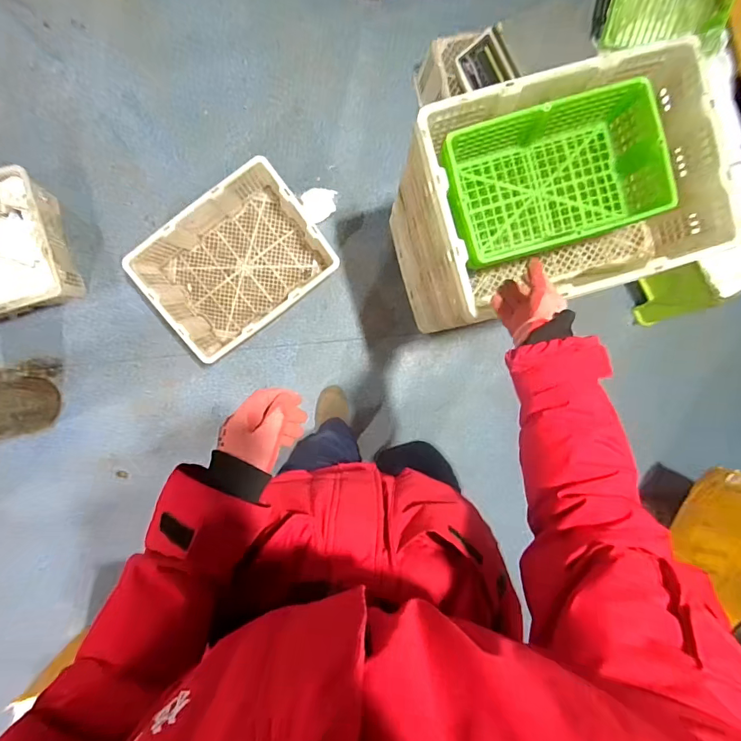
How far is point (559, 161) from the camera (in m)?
0.664
